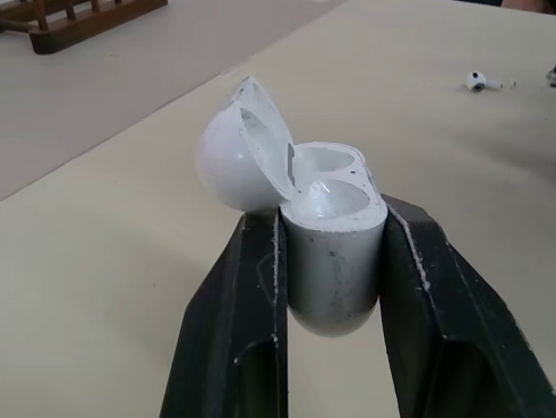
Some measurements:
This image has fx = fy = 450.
[INFO] range to point column 16, row 209 (cm): 22
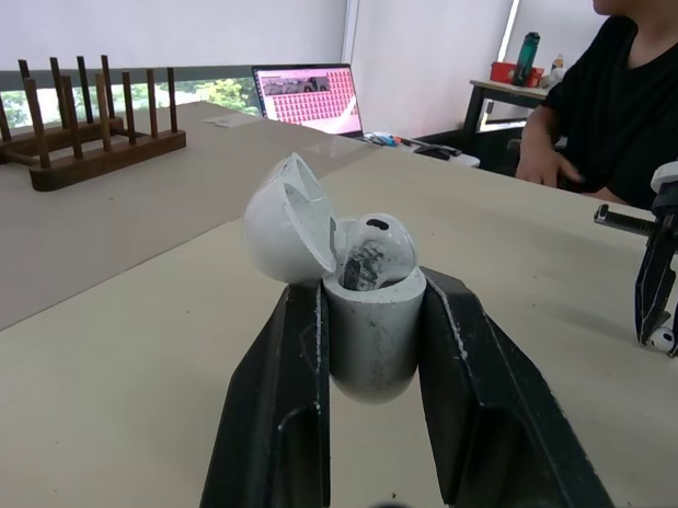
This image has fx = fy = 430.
[INFO] range to the person at column 619, row 93 (cm): 88
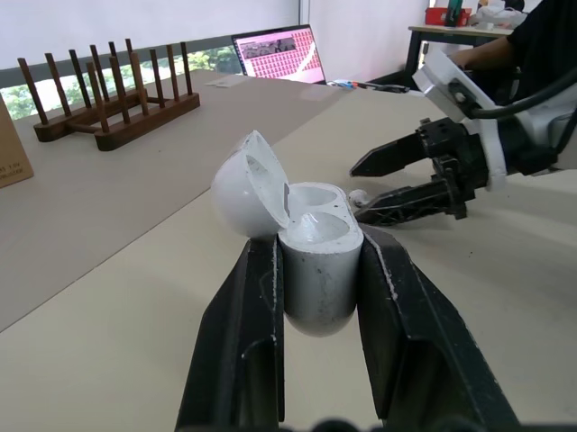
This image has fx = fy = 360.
[INFO] range to the white earbud case at column 317, row 271 (cm): 8
